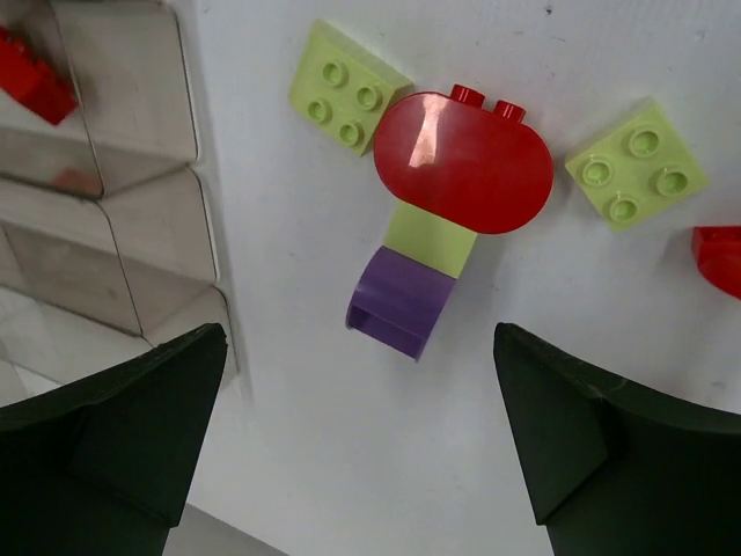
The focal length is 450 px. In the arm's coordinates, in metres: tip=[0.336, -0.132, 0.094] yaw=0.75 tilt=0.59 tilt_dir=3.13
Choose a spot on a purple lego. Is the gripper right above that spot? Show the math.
Purple lego: at (400, 295)
Spot straight below the gripper: (379, 308)
Gap right in the image ~ 0.006 m
Gap up in the image ~ 0.004 m
Image right, in the arm's axes = (cos(yaw), sin(yaw)) = (cos(0.75), sin(0.75)) = (0.732, 0.682)
Image up, in the arm's axes = (-sin(yaw), cos(yaw)) = (-0.682, 0.732)
Move = gap right * image right + gap up * image up = 0.006 * (0.732, 0.682) + 0.004 * (-0.682, 0.732) = (0.002, 0.007) m
Goal = tip + move = (0.336, -0.132) + (0.002, 0.007) = (0.338, -0.125) m
Length of the move = sqrt(0.002**2 + 0.007**2) = 0.007 m
Lined up (within 0.02 m)? 0.007 < 0.02, so yes
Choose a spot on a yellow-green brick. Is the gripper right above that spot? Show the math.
Yellow-green brick: at (423, 236)
Spot straight below the gripper: (379, 308)
Gap right in the image ~ 0.008 m
Gap up in the image ~ 0.022 m
Image right, in the arm's axes = (cos(yaw), sin(yaw)) = (cos(0.75), sin(0.75)) = (0.732, 0.682)
Image up, in the arm's axes = (-sin(yaw), cos(yaw)) = (-0.682, 0.732)
Move = gap right * image right + gap up * image up = 0.008 * (0.732, 0.682) + 0.022 * (-0.682, 0.732) = (-0.009, 0.022) m
Goal = tip + move = (0.336, -0.132) + (-0.009, 0.022) = (0.327, -0.110) m
Length of the move = sqrt((-0.009)**2 + 0.022**2) = 0.024 m
Lined up (within 0.02 m)? 0.024 >= 0.02, so no
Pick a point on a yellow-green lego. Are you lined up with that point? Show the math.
Yellow-green lego: at (637, 167)
Spot straight below the gripper: (379, 308)
Gap right in the image ~ 0.073 m
Gap up in the image ~ 0.049 m
Image right, in the arm's axes = (cos(yaw), sin(yaw)) = (cos(0.75), sin(0.75)) = (0.732, 0.682)
Image up, in the arm's axes = (-sin(yaw), cos(yaw)) = (-0.682, 0.732)
Move = gap right * image right + gap up * image up = 0.073 * (0.732, 0.682) + 0.049 * (-0.682, 0.732) = (0.020, 0.086) m
Goal = tip + move = (0.336, -0.132) + (0.020, 0.086) = (0.356, -0.046) m
Length of the move = sqrt(0.020**2 + 0.086**2) = 0.088 m
Lined up (within 0.02 m)? 0.088 >= 0.02, so no
